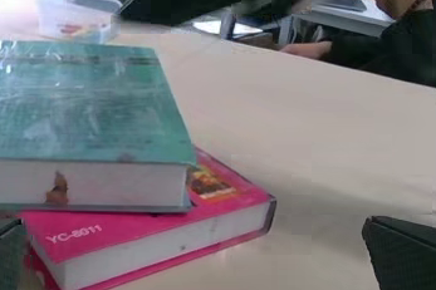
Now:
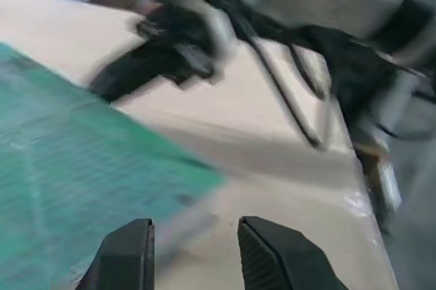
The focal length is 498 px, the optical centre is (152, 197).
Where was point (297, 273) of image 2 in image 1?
on the gripper
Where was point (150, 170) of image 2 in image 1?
moved
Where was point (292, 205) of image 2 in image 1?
out of view
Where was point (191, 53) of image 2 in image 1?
moved
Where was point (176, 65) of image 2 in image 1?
moved
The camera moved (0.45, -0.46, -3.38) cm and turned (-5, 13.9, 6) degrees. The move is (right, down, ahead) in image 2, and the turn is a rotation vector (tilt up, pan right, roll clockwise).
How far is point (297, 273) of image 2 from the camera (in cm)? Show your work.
Match in image 1: it moves with the camera, so can't triangulate
Estimated depth ~ 7.5 cm
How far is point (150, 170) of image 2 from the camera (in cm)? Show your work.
Match in image 1: it moved, so can't triangulate
Estimated depth ~ 28.7 cm
